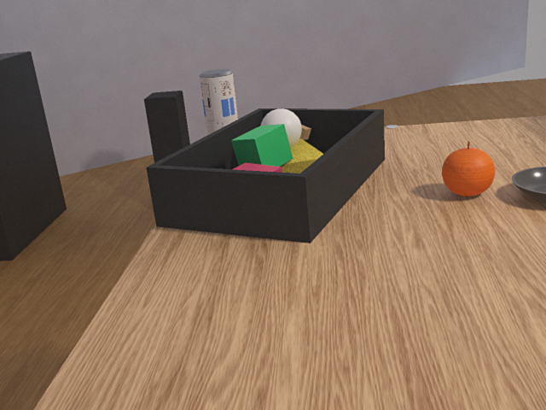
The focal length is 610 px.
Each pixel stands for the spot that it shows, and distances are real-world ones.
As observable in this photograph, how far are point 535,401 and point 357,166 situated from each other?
1.404 ft

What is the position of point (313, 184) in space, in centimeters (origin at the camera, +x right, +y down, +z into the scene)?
(4.3, -2.2, 64.7)

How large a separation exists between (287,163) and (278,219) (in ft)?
0.501

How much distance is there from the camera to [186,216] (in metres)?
0.710

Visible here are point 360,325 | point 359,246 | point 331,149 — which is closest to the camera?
point 360,325

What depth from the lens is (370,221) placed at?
69.1 centimetres

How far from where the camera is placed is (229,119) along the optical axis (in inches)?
38.17

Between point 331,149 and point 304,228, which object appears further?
point 331,149

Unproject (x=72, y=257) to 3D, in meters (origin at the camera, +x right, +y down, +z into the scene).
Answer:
(-0.841, 0.221, 2.563)

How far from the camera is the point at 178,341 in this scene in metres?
0.498

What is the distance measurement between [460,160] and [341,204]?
14.7 centimetres

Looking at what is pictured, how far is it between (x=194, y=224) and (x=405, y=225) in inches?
9.49

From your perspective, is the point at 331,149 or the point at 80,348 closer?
the point at 80,348

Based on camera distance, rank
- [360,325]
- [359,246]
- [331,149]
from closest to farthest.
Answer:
[360,325], [359,246], [331,149]

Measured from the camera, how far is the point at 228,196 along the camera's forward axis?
2.213 ft

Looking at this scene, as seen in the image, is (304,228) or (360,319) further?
(304,228)

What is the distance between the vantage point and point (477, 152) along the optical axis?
2.344ft

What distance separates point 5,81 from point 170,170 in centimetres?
222.5

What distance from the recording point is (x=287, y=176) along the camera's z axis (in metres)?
0.634

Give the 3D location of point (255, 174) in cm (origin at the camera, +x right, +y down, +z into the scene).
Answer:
(-1.9, -3.2, 64.9)

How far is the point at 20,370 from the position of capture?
1.829 metres

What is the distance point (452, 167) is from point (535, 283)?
215 millimetres

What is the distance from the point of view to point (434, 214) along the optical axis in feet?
2.273
